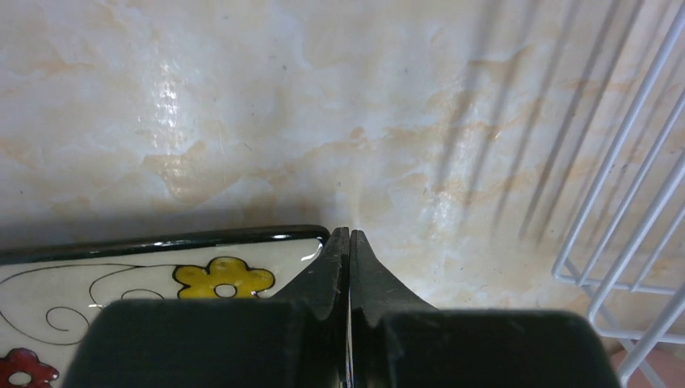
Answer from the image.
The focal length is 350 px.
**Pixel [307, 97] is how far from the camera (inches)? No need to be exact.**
6 in

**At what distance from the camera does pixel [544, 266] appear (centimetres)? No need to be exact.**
19 cm

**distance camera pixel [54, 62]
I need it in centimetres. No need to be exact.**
14 cm

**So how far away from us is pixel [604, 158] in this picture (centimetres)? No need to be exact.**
17 cm

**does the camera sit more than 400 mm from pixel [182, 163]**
no

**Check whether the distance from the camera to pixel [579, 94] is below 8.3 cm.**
no

